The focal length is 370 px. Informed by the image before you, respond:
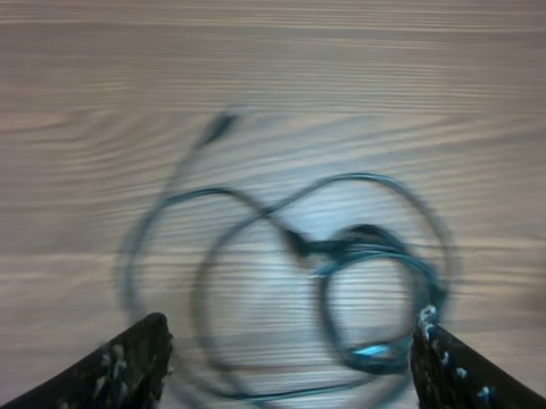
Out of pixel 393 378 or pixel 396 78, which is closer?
pixel 393 378

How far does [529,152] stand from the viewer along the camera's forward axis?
1.150ft

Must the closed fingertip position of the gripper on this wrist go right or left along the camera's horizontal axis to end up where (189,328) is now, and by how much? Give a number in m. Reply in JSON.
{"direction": "left", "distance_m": 0.072}

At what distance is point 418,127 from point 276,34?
16.5 centimetres

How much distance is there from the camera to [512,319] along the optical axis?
31.7cm

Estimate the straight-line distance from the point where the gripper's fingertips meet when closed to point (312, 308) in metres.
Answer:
0.225

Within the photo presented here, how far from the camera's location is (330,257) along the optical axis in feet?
1.051

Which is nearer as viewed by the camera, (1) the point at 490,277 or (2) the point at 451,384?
(2) the point at 451,384

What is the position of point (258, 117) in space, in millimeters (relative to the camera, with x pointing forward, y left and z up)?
(342, 13, 80)

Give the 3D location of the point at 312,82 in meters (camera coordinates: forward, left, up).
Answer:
(0.352, -0.038, 0.117)

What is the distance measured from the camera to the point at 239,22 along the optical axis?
361 millimetres

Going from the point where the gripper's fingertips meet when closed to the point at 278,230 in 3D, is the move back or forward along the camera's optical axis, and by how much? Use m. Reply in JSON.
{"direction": "forward", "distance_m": 0.228}

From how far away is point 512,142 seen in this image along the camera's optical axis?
0.352m

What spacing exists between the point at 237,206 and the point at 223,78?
0.122m

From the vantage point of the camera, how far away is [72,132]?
33.0cm

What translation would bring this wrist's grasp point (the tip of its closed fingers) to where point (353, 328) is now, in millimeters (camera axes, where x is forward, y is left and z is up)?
(214, -63, -72)

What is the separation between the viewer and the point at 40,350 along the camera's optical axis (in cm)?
29.5

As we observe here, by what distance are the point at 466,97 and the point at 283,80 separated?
0.185 metres

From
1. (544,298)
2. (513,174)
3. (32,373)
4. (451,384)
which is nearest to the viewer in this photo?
(451,384)

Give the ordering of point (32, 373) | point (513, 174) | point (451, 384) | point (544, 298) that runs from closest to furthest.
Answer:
point (451, 384), point (32, 373), point (544, 298), point (513, 174)

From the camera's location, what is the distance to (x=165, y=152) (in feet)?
1.086

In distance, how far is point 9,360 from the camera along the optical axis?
292 mm

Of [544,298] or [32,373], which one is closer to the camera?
[32,373]

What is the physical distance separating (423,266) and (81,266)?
0.291 meters

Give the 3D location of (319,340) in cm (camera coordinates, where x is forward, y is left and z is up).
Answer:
(30.6, -3.9, -11.4)

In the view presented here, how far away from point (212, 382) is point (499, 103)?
0.376m

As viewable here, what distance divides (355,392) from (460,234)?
0.552 feet
